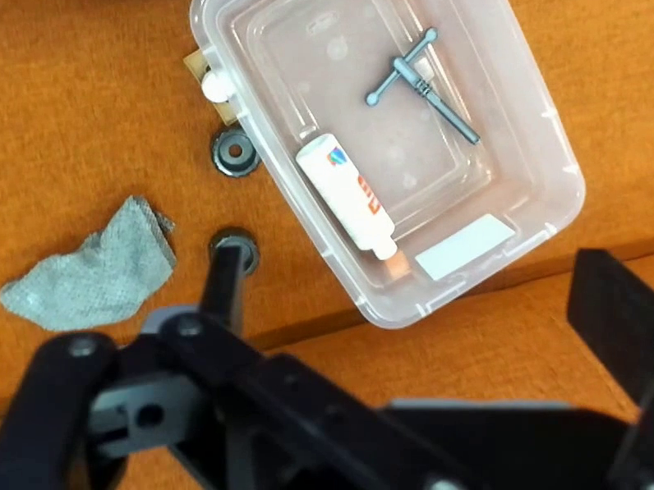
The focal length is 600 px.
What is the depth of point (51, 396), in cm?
9.4
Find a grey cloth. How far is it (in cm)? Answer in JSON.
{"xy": [98, 272], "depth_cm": 66.4}
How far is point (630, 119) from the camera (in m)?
0.783
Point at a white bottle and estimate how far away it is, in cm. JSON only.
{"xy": [343, 190], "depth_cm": 67.2}
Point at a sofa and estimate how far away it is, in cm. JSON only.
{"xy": [44, 104], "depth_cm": 65.1}
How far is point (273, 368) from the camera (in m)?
0.096
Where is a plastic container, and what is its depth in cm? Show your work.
Location: (495, 56)
Opposite edges: (263, 163), (523, 38)
Size in the image = sqrt((523 - 263)^2 + (163 - 38)^2) = 288 px
True size ≈ 28.2 cm
Depth = focal length * true size / size in the image = 600 * 28.2 / 288 = 58.8 cm
